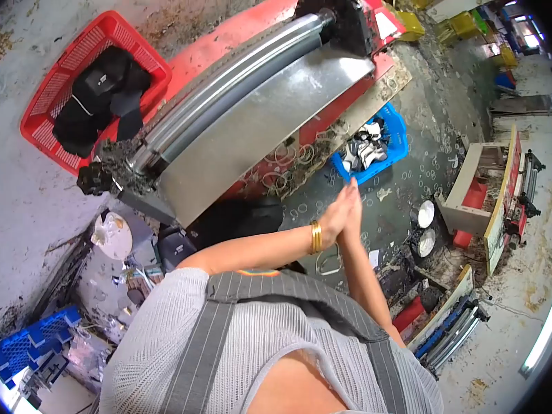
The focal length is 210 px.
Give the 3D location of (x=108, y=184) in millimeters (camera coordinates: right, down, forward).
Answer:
(-216, -28, 210)

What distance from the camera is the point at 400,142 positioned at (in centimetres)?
115.7

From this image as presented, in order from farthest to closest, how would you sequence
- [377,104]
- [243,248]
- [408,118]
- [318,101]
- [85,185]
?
[408,118] → [377,104] → [318,101] → [243,248] → [85,185]

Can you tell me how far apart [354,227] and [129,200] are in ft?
1.214

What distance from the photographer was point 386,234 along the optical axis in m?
1.544

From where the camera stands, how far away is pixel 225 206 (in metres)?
0.513

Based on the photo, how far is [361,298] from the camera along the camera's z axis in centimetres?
35.5

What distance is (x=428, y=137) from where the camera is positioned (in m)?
1.485

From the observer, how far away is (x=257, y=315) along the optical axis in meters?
0.183

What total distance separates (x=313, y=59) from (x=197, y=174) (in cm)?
30.5

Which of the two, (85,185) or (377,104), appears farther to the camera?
(377,104)

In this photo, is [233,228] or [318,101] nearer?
[318,101]

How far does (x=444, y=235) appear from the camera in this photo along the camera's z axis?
5.486ft

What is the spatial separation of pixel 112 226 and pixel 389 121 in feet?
5.867

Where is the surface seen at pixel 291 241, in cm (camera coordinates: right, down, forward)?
(2.5, 5.4, 33.0)

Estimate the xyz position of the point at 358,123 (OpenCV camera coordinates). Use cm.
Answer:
(24.3, -24.1, 55.3)

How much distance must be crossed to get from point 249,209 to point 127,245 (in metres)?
0.820

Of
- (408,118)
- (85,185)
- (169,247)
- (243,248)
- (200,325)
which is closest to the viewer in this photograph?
(200,325)

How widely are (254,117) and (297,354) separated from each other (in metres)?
0.339

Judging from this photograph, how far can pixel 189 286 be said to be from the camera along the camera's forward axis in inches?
8.49

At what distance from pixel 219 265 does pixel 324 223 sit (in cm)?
18.1

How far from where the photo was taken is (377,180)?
140.5 cm

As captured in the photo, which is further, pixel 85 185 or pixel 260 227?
pixel 260 227
